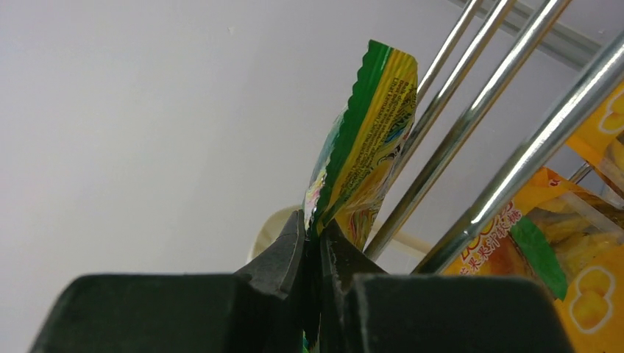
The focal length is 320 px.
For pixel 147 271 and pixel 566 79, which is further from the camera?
pixel 566 79

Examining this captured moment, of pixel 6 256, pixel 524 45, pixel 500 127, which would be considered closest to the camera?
pixel 524 45

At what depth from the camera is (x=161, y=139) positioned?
428 millimetres

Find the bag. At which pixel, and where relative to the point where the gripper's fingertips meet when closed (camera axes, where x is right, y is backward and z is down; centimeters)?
(368, 132), offset (1.9, 3.9, -3.5)

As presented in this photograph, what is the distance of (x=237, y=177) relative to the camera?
17.12 inches

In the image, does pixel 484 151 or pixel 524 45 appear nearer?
pixel 524 45

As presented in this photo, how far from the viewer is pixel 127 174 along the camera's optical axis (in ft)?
1.382

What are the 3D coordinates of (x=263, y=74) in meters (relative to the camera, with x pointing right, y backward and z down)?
(-0.072, -0.448, -0.149)

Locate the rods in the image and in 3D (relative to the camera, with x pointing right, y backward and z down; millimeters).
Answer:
(527, 152), at (66, -98, -9)

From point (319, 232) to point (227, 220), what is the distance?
34.0 centimetres

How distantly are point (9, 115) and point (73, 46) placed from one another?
12.1 cm

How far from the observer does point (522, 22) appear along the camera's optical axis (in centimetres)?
48.5

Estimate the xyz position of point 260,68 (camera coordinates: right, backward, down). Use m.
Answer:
(-0.076, -0.448, -0.158)

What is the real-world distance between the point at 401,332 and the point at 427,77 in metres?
0.256

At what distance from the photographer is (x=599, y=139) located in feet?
0.649

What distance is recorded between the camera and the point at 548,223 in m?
0.199

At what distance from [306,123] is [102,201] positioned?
0.957ft

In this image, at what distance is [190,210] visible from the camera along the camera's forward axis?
1.397ft

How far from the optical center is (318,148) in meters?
0.450
